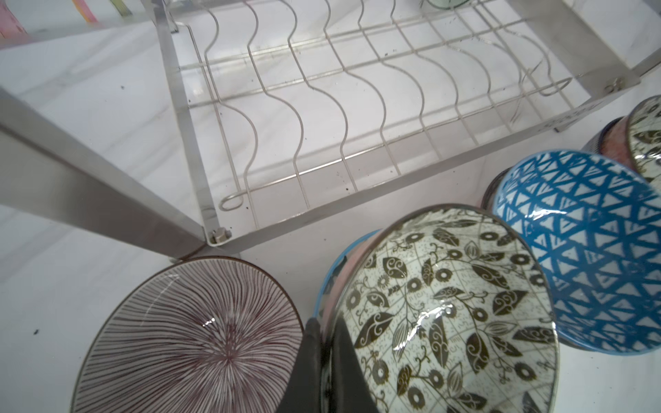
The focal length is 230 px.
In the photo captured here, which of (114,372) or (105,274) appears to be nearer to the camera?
(114,372)

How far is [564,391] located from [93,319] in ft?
1.190

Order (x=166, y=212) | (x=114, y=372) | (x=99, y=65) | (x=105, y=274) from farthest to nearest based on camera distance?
(x=99, y=65) > (x=105, y=274) > (x=114, y=372) > (x=166, y=212)

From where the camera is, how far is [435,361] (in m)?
0.134

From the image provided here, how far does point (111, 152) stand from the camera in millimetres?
215

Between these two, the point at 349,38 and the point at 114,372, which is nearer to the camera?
the point at 114,372

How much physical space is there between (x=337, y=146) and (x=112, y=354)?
202 mm

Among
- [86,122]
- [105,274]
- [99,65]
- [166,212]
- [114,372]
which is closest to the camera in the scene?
[166,212]

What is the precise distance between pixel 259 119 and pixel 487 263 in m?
0.213

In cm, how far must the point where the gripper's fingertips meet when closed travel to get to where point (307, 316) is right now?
9.7

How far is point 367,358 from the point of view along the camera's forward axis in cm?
12.8

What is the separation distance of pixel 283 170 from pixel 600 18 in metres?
0.484

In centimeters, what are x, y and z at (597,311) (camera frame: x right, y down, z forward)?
(18.3, 7.1, 15.7)

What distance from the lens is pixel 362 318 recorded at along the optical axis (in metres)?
0.131

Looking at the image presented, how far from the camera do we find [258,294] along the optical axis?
0.487ft

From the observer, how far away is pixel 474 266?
13.4cm

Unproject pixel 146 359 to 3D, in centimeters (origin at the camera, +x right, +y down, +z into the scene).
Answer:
(-10.8, 8.9, 13.8)

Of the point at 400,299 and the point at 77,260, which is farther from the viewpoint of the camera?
the point at 77,260

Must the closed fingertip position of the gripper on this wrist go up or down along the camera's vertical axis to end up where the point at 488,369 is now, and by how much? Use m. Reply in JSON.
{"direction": "down", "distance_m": 0.034}

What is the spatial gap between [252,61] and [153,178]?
148mm

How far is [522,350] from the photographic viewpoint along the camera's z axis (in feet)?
0.388

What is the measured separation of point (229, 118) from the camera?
22.9 centimetres

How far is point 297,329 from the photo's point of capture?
0.134 metres

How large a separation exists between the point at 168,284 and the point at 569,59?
15.50 inches

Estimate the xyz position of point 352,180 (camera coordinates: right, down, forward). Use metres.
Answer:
(0.023, -0.017, 0.211)

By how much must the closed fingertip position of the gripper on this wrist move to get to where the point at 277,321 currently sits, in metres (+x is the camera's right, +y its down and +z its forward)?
(-0.032, 0.022, 0.056)

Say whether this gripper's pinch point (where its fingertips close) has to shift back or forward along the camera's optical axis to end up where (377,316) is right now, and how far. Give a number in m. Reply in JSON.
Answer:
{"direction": "forward", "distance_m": 0.041}
